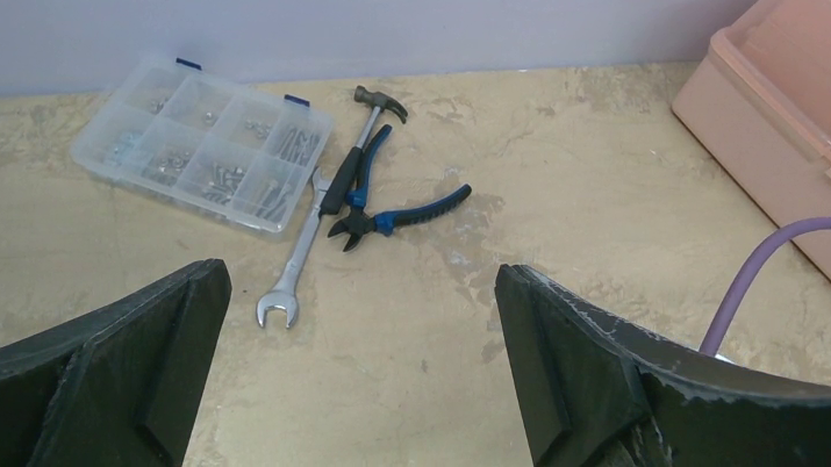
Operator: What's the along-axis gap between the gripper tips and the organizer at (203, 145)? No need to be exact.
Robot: 10 inches
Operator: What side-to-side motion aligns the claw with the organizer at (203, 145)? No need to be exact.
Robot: left: 6 inches
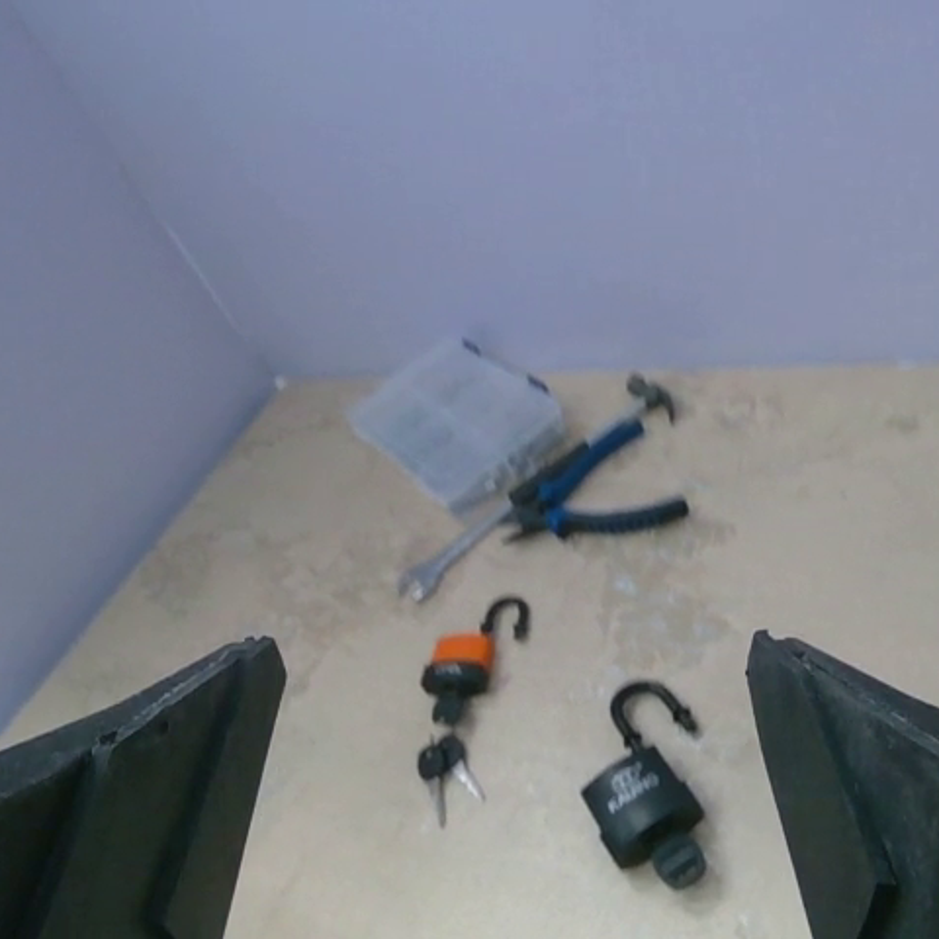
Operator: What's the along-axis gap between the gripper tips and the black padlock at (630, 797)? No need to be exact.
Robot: 5 inches
